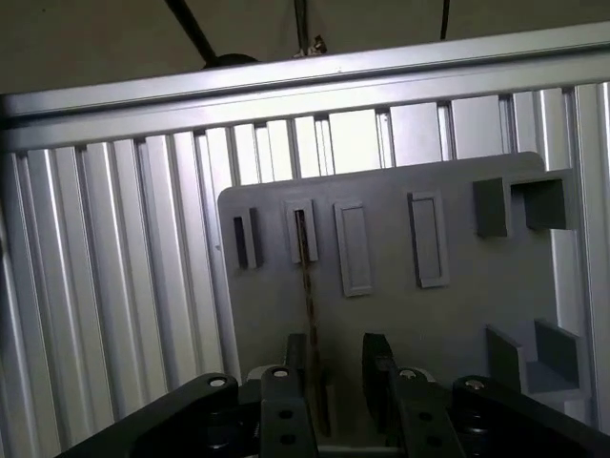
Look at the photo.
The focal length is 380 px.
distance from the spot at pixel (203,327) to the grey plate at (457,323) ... 0.17 metres
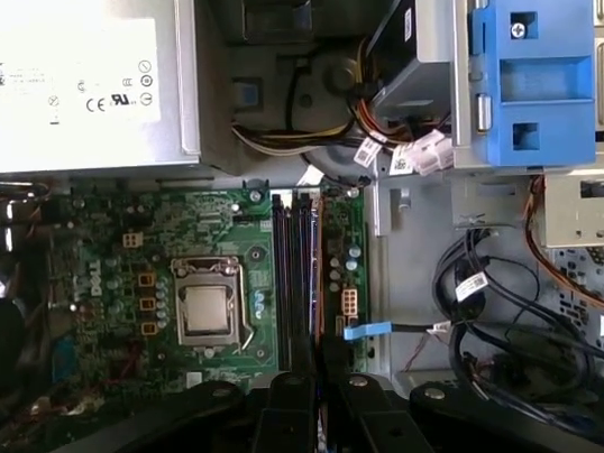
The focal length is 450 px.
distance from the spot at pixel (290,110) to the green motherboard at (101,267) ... 0.18 metres
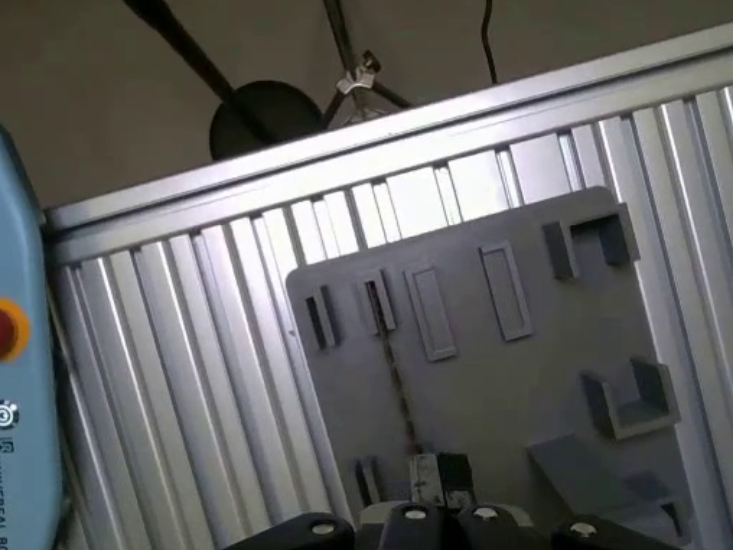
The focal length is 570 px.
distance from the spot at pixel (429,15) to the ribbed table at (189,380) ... 1.01 metres
